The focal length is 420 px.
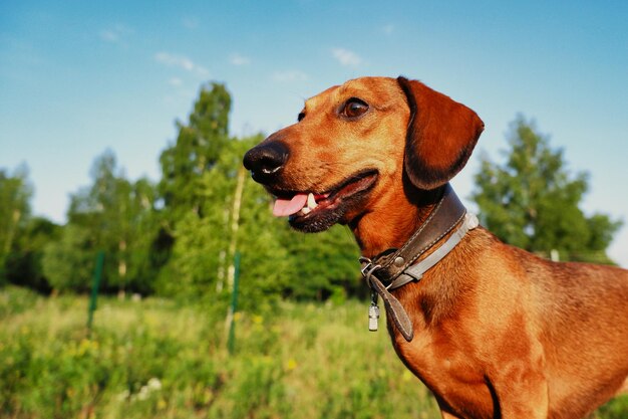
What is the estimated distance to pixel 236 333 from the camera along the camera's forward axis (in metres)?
8.59

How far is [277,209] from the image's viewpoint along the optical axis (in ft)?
7.97

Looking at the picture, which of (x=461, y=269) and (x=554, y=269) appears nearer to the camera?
(x=461, y=269)

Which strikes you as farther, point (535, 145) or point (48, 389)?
point (535, 145)

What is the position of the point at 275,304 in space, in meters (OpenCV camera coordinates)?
(-0.92, 2.28, 10.09)

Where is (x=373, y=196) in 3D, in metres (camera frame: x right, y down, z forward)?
(0.35, -0.08, 2.50)

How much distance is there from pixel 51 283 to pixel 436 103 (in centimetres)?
2996

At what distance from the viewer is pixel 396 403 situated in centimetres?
505

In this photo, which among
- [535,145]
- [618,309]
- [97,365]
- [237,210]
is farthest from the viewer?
[535,145]

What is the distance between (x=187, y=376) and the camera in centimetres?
542

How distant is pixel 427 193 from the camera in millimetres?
2498

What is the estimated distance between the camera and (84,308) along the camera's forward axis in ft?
39.8

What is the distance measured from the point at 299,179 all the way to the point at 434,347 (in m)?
1.16

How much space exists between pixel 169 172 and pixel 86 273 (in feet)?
27.7

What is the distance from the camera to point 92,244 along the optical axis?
1441 inches

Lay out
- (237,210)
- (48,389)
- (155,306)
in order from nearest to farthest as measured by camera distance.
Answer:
(48,389) → (237,210) → (155,306)

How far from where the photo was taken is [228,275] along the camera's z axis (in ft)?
30.7

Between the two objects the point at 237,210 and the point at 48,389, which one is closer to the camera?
the point at 48,389

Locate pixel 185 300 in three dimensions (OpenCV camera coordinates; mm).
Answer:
(-3347, 2371, 10977)

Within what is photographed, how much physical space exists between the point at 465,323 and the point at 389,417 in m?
2.92

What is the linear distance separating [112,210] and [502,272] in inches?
1628

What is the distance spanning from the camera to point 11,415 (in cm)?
423

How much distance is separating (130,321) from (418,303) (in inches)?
336
